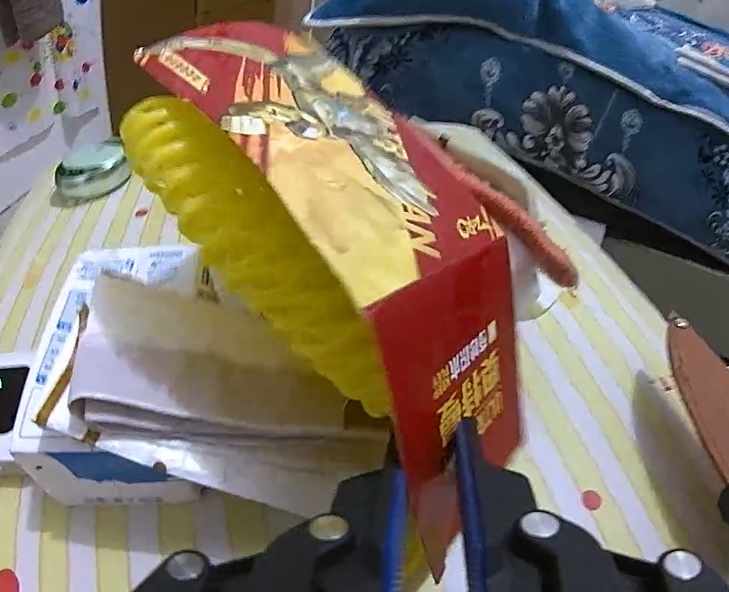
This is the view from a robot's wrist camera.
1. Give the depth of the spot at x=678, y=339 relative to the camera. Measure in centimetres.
17.7
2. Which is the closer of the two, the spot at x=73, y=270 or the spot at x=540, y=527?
spot at x=540, y=527
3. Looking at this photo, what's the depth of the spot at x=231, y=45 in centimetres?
13.2
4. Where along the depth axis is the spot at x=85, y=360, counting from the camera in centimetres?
11.8
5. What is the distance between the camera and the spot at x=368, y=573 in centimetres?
6.5
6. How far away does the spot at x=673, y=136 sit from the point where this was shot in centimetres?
44.5
